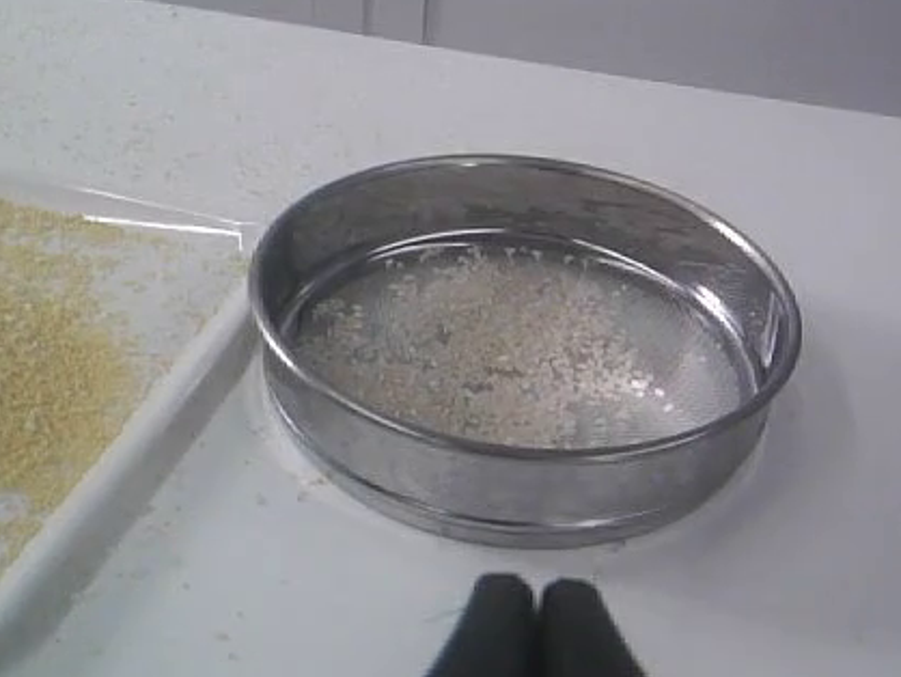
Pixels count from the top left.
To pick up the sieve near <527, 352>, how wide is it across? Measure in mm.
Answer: 186
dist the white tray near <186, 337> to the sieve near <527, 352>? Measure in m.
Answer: 0.137
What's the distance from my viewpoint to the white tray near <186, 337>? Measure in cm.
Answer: 42.6
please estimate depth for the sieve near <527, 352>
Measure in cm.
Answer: 43.8
